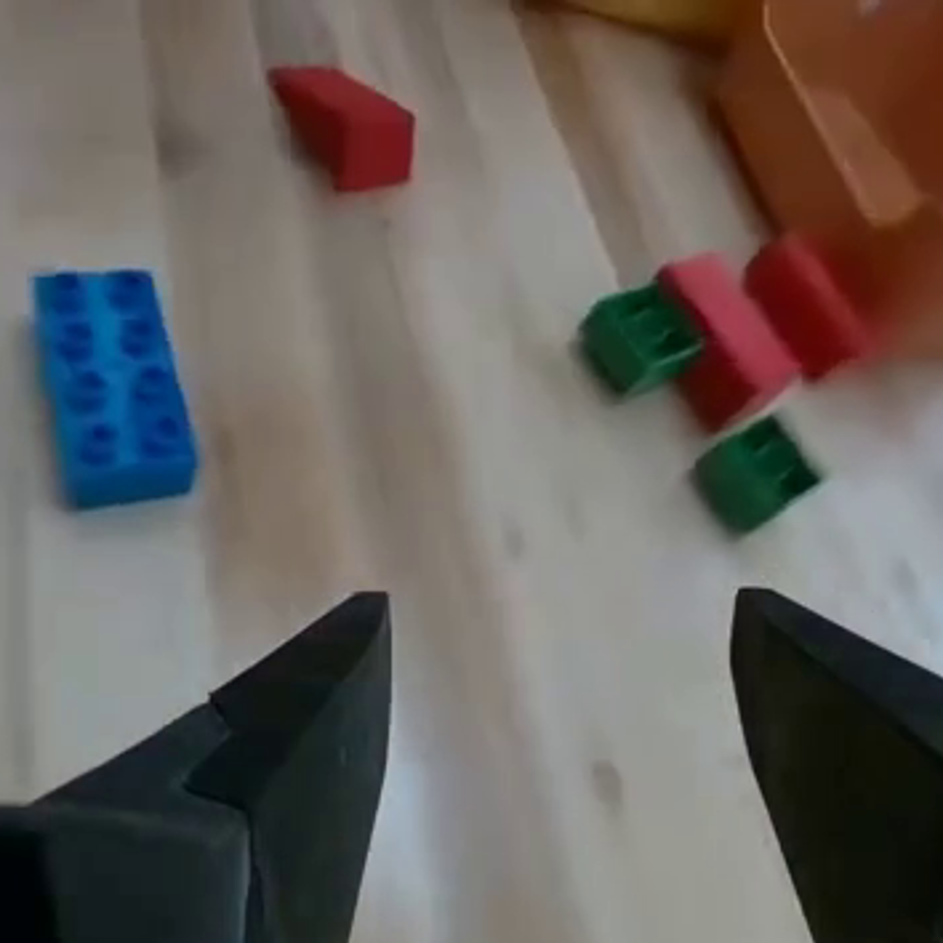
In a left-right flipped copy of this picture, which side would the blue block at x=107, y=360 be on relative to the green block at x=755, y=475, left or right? right
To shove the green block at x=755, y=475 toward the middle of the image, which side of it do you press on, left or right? right
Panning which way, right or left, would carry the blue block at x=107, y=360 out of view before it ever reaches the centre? right
